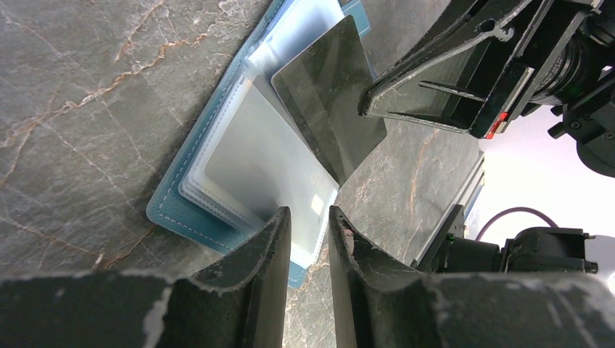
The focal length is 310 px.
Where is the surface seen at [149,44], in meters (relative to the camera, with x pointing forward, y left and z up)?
(0.110, 0.058, 0.046)

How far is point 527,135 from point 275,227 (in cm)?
61.4

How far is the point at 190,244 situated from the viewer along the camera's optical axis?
0.129 meters

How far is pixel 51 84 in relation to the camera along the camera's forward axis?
0.295 feet

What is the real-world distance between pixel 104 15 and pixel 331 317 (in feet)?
0.686

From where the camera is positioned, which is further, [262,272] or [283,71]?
[283,71]

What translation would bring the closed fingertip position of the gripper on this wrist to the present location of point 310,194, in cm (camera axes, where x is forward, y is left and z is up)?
(2.1, -0.1, 0.8)

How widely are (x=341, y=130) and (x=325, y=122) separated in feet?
0.051

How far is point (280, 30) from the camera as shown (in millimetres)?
143

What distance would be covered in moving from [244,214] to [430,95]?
0.451 feet

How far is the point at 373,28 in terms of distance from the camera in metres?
0.235

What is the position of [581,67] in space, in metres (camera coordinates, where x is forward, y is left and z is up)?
(0.227, -0.197, 0.079)

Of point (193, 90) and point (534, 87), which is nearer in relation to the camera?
point (193, 90)

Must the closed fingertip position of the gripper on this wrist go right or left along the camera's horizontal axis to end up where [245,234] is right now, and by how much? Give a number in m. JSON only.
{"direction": "left", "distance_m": 0.028}

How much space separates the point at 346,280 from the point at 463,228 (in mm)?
469

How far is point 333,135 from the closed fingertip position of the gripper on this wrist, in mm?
52

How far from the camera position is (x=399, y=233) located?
30.5 centimetres

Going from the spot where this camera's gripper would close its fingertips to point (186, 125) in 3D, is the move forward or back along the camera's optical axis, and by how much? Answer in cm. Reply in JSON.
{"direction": "back", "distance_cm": 2.6}

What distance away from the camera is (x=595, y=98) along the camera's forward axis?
233 mm

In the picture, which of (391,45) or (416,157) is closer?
(391,45)

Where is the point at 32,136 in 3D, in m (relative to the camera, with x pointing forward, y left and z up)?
(0.087, 0.079, 0.011)

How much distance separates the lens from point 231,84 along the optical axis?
130 mm

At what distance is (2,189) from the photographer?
8.4cm

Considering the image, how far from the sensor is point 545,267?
31.1 cm

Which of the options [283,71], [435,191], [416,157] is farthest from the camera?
[435,191]

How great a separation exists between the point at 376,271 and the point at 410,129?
25.4 cm

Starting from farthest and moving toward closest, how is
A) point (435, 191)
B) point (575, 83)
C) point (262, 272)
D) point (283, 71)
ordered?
point (435, 191)
point (575, 83)
point (283, 71)
point (262, 272)
